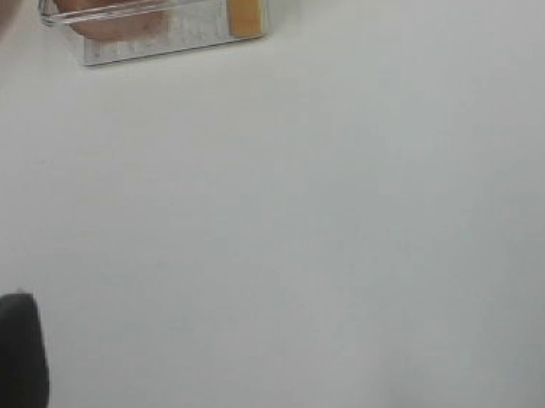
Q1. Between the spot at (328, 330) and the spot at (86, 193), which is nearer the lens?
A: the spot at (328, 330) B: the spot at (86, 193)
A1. A

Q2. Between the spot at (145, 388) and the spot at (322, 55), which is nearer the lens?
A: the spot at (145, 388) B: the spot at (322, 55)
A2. A

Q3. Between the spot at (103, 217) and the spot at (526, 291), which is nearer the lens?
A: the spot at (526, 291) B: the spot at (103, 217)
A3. A

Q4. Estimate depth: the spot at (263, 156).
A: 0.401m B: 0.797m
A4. A

